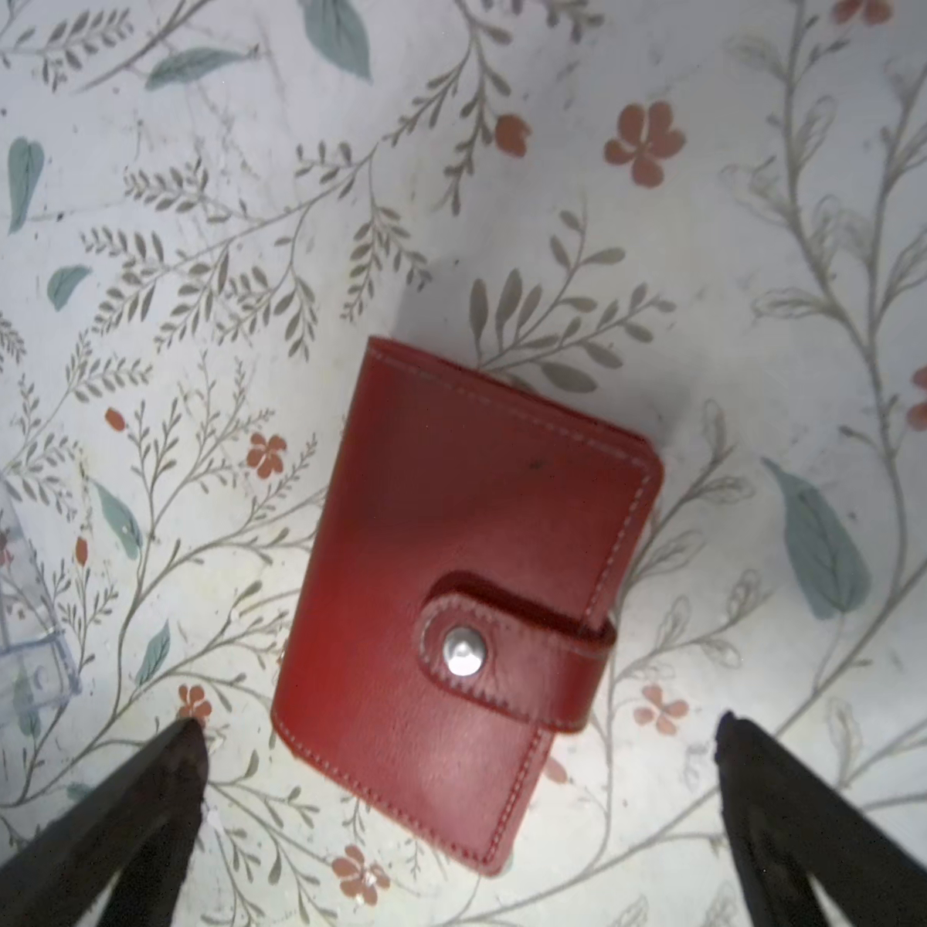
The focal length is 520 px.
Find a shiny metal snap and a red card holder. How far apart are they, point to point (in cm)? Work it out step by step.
Shiny metal snap: pixel (463, 651), depth ≈ 11.2 cm
Red card holder: pixel (489, 494), depth ≈ 11.2 cm
Offset across the image ≈ 3.2 cm
Depth offset = 11.2 − 11.2 = 0.0 cm
Total distance = √(offset across the image² + depth offset²) = √(3.2² + 0.0²) = 3.2 cm
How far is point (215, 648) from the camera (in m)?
0.174
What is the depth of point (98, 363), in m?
0.180
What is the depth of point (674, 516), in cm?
12.2
